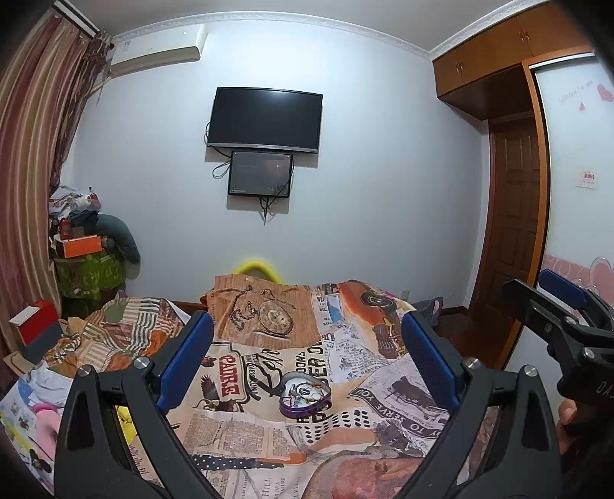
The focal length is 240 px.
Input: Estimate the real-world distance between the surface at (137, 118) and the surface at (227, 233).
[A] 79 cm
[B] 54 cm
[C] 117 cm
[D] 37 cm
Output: C
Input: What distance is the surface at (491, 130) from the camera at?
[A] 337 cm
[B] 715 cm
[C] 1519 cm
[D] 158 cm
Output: D
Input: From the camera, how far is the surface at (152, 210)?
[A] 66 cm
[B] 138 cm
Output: B
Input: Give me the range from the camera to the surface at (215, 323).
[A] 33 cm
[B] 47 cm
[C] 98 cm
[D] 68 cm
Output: D
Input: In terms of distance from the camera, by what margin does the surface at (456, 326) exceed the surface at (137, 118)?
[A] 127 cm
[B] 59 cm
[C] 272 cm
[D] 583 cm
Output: B
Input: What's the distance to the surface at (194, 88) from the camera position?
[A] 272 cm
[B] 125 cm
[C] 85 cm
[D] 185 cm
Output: B
